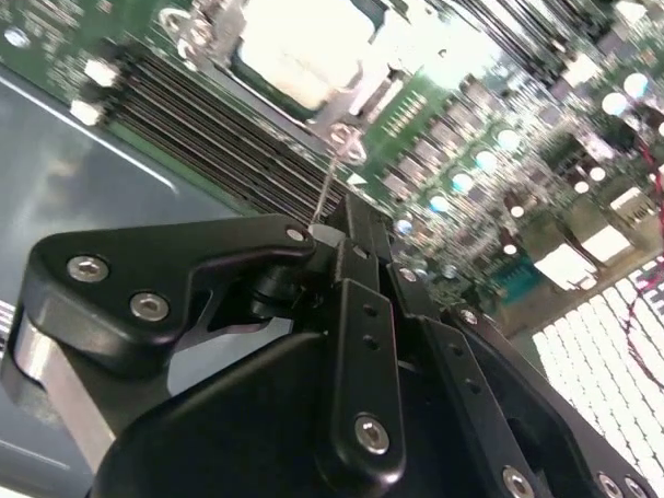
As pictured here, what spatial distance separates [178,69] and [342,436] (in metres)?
0.18

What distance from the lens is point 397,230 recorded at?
0.732 feet

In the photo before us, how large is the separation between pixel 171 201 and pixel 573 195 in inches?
7.72

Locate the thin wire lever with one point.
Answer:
(325, 188)

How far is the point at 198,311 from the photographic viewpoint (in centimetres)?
9.1

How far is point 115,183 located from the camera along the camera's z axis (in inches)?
8.23

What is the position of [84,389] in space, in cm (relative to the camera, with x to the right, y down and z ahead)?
(-3.7, 2.1, 6.4)

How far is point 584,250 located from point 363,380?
0.16m

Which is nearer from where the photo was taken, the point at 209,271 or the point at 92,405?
the point at 92,405

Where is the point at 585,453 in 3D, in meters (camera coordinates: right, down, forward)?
(0.049, 0.039, 0.083)

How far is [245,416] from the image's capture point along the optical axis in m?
0.07

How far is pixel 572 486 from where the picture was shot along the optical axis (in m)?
0.08

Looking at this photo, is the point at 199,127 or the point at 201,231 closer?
the point at 201,231

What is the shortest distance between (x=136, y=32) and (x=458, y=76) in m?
0.14

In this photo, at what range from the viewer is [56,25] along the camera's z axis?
0.18 meters

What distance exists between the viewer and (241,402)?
0.218ft

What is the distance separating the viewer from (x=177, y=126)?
20.0cm

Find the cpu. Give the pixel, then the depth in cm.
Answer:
(304, 36), 16.8 cm

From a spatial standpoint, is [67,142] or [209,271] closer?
[209,271]
